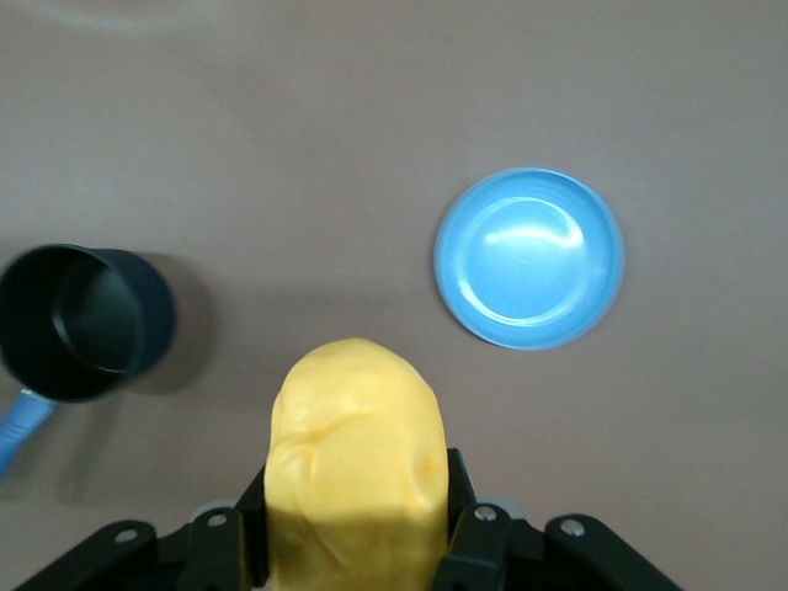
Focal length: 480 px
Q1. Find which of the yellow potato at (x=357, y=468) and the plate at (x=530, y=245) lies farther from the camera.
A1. The plate

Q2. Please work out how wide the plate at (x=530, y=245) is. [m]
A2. Approx. 0.204 meters

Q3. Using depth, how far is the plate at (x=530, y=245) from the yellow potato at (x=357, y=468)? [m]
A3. Approx. 0.457 meters

